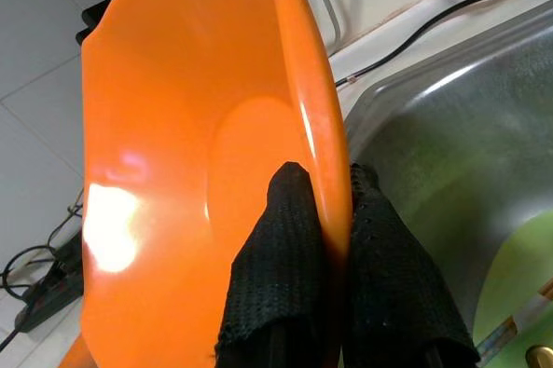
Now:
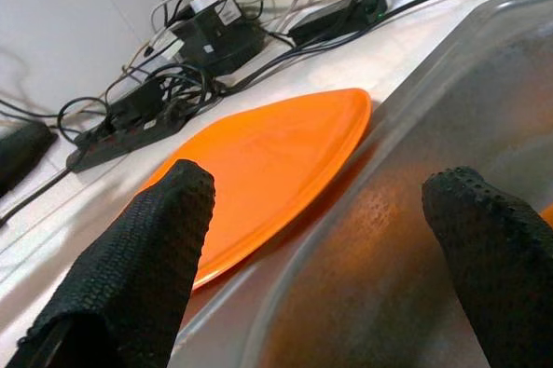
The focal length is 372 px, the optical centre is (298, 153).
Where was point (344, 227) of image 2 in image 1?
hidden
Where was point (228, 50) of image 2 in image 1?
hidden
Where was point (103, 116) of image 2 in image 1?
[51, 263]
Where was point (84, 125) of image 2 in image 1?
[33, 276]
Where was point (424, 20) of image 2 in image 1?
hidden
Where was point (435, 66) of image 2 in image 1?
hidden
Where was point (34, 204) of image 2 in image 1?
out of view
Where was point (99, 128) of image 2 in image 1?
[46, 277]
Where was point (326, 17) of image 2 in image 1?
hidden
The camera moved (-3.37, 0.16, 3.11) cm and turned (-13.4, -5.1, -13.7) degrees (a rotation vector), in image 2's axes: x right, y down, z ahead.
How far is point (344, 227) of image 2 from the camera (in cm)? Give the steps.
Same point in image 1: hidden, so can't triangulate
Depth ≈ 20.2 cm
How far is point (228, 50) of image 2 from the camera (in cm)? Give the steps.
Same point in image 1: hidden, so can't triangulate
Depth ≈ 63.0 cm
